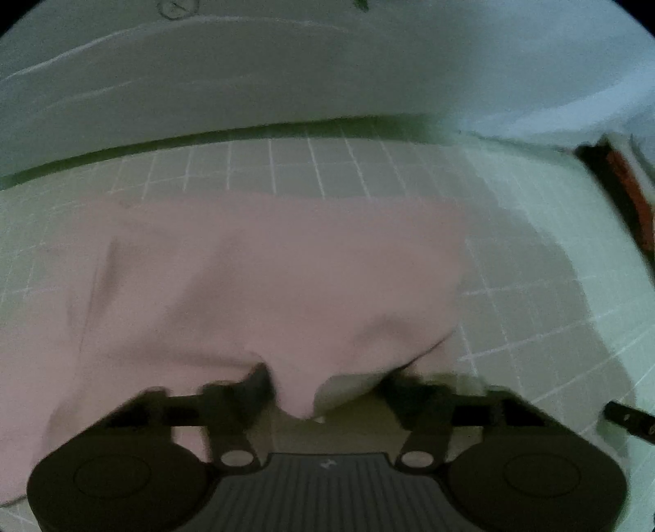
(1) How much larger is the depth of the spot at column 225, row 134 than that of the green gridded bench at column 512, row 287?
[A] 1.3 cm
[B] 3.8 cm
[C] 6.5 cm
[D] 2.2 cm
Solution: B
(2) Estimate the camera's range to the spot at column 291, row 76.
[A] 21.9 cm
[B] 14.3 cm
Solution: A
(3) How far away from the viewer does the spot at column 483, row 68 sit?
[A] 23.1 cm
[B] 39.3 cm
Solution: A
(4) The spot at column 299, row 43 or the spot at column 434, row 114: which one is farther away from the camera?
[A] the spot at column 434, row 114
[B] the spot at column 299, row 43
Solution: A
